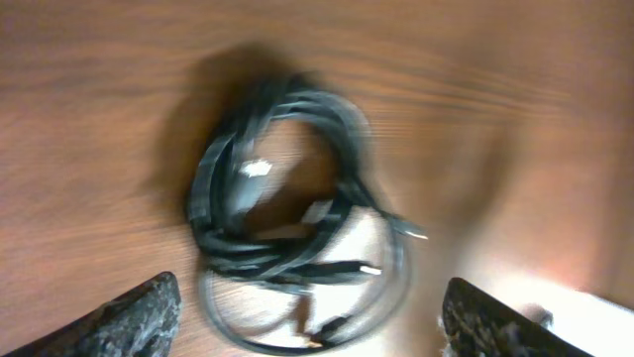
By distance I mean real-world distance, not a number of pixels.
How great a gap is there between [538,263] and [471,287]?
468mm

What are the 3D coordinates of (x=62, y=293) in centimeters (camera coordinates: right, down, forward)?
(-11.3, 5.0, 14.1)

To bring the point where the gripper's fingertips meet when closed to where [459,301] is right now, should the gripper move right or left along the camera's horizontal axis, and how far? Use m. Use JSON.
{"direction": "right", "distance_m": 0.040}

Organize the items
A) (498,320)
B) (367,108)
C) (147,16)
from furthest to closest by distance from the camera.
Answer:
(367,108) → (147,16) → (498,320)

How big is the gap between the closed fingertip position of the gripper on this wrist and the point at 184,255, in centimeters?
10.0

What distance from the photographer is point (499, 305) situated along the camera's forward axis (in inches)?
2.90

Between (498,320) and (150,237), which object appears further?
(150,237)

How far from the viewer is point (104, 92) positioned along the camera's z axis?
13.4 cm

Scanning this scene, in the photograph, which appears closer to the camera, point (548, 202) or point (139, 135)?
point (139, 135)

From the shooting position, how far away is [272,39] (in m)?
0.171

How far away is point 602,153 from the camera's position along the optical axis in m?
0.513

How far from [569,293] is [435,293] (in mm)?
431

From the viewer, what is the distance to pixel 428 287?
1.001 feet

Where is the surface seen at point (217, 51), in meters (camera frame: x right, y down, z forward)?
(-0.049, -0.062, 0.156)

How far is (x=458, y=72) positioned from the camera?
0.264m

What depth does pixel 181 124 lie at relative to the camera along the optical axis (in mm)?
154

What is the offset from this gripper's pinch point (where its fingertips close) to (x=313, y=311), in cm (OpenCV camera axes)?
(-0.2, 6.1, 13.3)

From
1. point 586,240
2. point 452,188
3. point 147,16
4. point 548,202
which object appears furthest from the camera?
point 586,240

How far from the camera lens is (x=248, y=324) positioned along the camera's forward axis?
7.83 inches

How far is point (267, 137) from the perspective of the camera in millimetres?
181

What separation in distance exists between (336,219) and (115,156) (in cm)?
12.5

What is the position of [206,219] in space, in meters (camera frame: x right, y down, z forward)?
(-0.058, 0.021, 0.167)

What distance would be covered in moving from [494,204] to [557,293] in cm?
32.3

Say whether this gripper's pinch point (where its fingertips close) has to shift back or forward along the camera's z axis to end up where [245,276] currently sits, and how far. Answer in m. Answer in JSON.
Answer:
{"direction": "forward", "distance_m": 0.086}

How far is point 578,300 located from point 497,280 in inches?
14.71

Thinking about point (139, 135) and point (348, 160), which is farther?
point (348, 160)

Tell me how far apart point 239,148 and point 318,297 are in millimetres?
124
